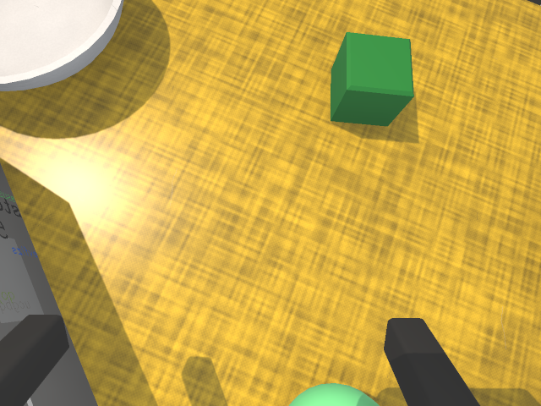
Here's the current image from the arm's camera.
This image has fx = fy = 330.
Moving straight along its axis, the tool tip reaches the level of the cube @ (371,79) after 0.077 m.
The lateral and vertical move bringing the gripper in line with the cube @ (371,79) is 0.050 m right and 0.057 m up.
Looking down the gripper's axis, the fingertips are behind the bowl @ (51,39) by 0.103 m.
My fingers reach point (53,183) once I move 0.080 m left, 0.017 m up and 0.069 m forward.
The lateral shift required before the jaws line up with the bowl is 0.089 m left.
Along where the gripper points, the separation between its tips and point (210,222) is 0.066 m.
Horizontally, point (210,222) is offset from the gripper to the left.
